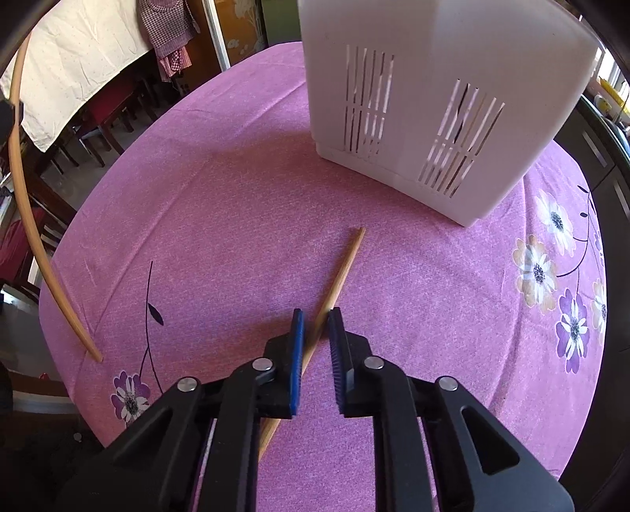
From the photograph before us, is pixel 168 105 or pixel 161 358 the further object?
pixel 168 105

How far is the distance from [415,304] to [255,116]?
0.710ft

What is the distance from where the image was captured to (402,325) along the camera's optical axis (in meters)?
0.125

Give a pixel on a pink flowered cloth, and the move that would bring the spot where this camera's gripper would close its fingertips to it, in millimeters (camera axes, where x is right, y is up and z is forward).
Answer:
[236, 197], offset (-56, 81, 36)

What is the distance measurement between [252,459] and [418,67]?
0.149m

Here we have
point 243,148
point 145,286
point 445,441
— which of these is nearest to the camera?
point 445,441

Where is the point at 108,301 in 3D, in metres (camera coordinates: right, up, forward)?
(-0.160, -0.033, 0.138)

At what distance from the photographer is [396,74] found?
8.3 centimetres

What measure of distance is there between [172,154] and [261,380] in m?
0.224

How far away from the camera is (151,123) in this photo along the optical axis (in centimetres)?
146.3

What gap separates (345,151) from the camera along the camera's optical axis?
0.153 metres

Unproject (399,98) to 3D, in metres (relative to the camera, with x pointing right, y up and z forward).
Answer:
(0.042, 0.079, 0.095)

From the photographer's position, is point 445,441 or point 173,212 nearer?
point 445,441

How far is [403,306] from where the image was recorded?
0.129m

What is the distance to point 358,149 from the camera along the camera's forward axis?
5.73 inches

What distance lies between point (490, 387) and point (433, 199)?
128 millimetres

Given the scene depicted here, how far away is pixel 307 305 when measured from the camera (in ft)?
0.435

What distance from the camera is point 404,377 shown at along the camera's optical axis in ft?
0.226
